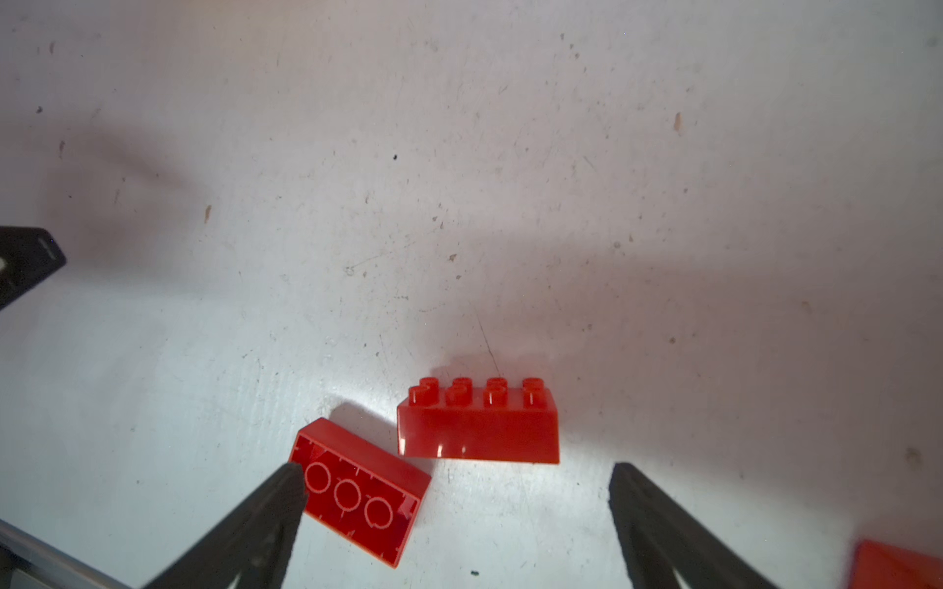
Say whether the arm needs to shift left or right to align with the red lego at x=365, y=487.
left
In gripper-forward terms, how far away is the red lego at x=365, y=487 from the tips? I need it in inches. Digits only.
1.4
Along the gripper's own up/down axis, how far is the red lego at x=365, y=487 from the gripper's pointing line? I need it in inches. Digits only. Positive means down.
+2.1
